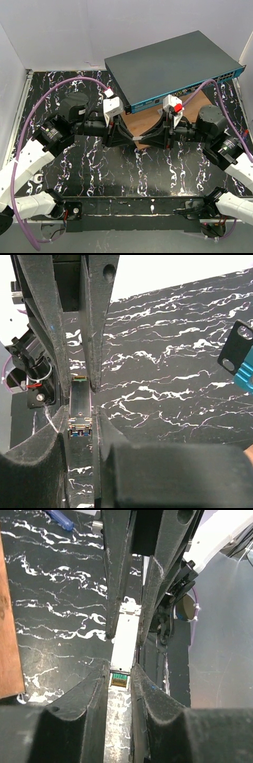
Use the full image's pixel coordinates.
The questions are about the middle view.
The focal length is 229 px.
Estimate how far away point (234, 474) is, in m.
0.031
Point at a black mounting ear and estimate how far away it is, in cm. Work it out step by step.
Pixel: (237, 347)
Endpoints: (227, 340), (247, 354)
Size in the image = sqrt((247 - 227)**2 + (354 - 340)**2) = 24 px
True size ~ 1.8 cm
Depth = focal length * true size / size in the image = 229 * 1.8 / 24 = 17.2 cm
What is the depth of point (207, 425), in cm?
44.4
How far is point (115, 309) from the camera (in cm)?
70.1
